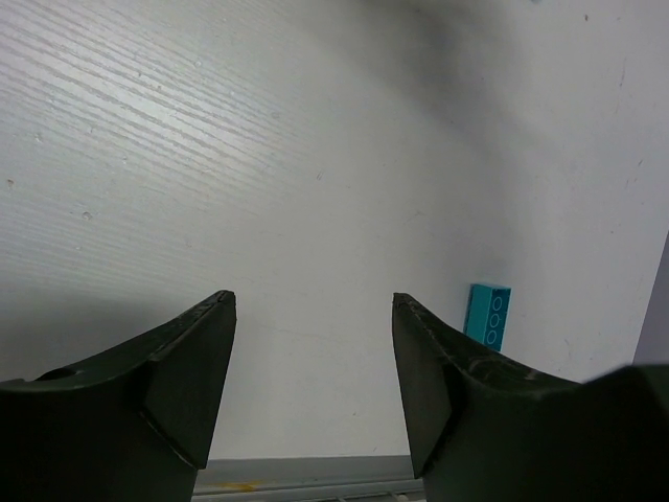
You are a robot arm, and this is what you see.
**Question:** What's the distance to point x=23, y=160 from the camera position?
A) 30cm
B) 19cm
**Answer:** B) 19cm

**Question:** From the camera's viewpoint, is point x=337, y=397 closer in than point x=94, y=110?
A) No
B) Yes
**Answer:** A) No

**Question:** What is the depth value of point x=601, y=409?
A) 1cm
B) 4cm
C) 2cm
**Answer:** B) 4cm

**Question:** Give me the direct distance from point x=444, y=436 to point x=494, y=76.
A) 17cm
B) 78cm
C) 37cm
D) 8cm
**Answer:** C) 37cm

**Question:** Do you think point x=444, y=436 or point x=494, y=277 is closer to the camera?
A) point x=444, y=436
B) point x=494, y=277
**Answer:** A) point x=444, y=436

**Question:** need distance point x=494, y=277 to point x=94, y=110
A) 69cm
B) 36cm
**Answer:** B) 36cm

**Question:** I want to know how far point x=494, y=76 is from the camera.
A) 128cm
B) 68cm
C) 37cm
**Answer:** C) 37cm

**Question:** If I drew a straight line from point x=337, y=397 to point x=23, y=160, how long would it be?
A) 14cm
B) 8cm
C) 25cm
**Answer:** C) 25cm

